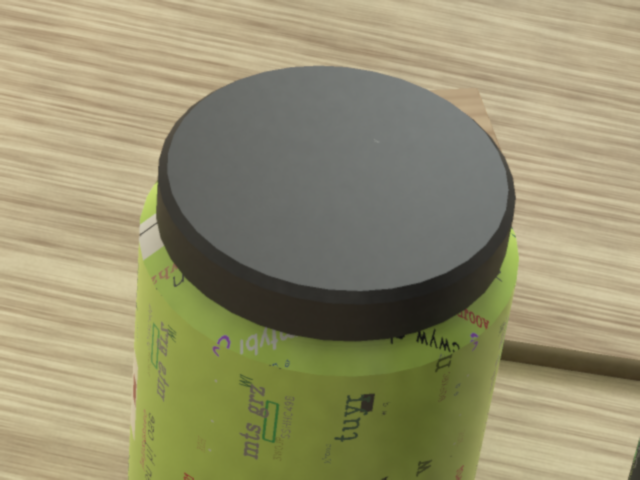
**Question:** how much behind the jar at (321, 284) is point (589, 91)
a: 24 cm
b: 14 cm
**Answer:** a

**Question:** Looking at this photo, what's the depth of point (313, 239)?
a: 26 cm
b: 46 cm
**Answer:** b

**Question:** the depth at point (198, 395)?
a: 48 cm
b: 141 cm
c: 241 cm
d: 82 cm
**Answer:** a

**Question:** the depth at point (439, 193)?
a: 90 cm
b: 25 cm
c: 48 cm
d: 13 cm
**Answer:** c

**Question:** depth from camera for point (279, 238)
a: 46 cm
b: 88 cm
**Answer:** a

**Question:** Kindly provide the distance between point (439, 193) and point (313, 239).
a: 17 cm
b: 6 cm
c: 3 cm
d: 10 cm
**Answer:** c

**Question:** Point (432, 122) is how far from the camera?
a: 13 cm
b: 25 cm
c: 49 cm
d: 96 cm
**Answer:** c

**Question:** Please give distance of the jar at (321, 284) from point (589, 91).
a: 13 cm
b: 26 cm
**Answer:** b

